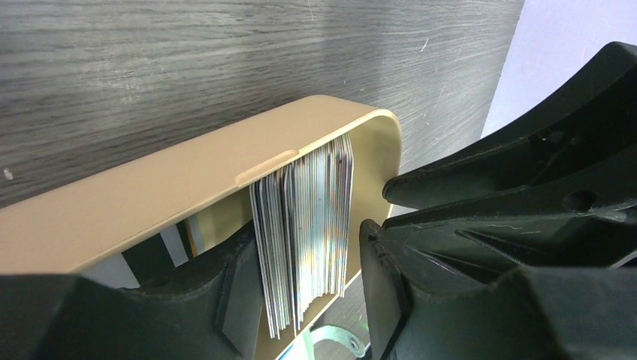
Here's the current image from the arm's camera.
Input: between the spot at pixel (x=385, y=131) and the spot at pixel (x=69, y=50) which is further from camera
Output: The spot at pixel (x=385, y=131).
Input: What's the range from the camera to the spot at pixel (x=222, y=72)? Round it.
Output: Approx. 12 cm.
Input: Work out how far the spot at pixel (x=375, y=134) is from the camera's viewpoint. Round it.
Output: Approx. 17 cm.
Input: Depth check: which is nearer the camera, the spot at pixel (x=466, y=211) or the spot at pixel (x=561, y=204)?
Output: The spot at pixel (x=561, y=204).
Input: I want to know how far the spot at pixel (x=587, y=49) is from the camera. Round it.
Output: Approx. 45 cm.
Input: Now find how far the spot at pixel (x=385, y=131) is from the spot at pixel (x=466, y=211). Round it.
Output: Approx. 6 cm.
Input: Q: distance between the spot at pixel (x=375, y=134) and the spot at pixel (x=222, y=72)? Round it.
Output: Approx. 8 cm.
